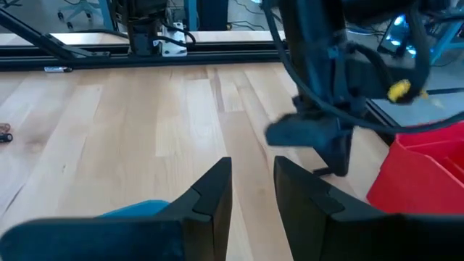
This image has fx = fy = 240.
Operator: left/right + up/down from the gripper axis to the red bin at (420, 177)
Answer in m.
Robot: 0.153 m right; 0.055 m down.
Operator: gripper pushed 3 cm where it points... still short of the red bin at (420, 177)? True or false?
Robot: true
